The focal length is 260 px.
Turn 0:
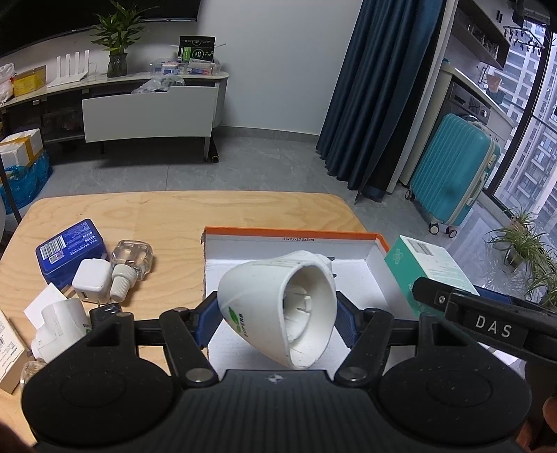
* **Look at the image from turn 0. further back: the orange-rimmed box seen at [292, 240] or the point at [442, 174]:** point at [442, 174]
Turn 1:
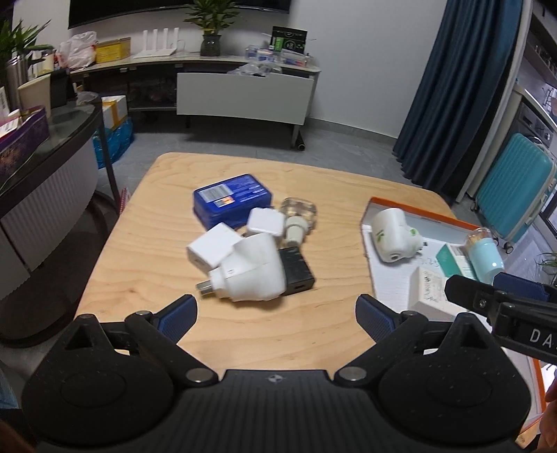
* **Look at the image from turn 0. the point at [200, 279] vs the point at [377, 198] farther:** point at [377, 198]
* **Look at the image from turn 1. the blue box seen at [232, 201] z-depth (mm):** 298
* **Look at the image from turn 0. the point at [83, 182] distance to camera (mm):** 955
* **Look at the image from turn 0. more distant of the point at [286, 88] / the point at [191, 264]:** point at [286, 88]
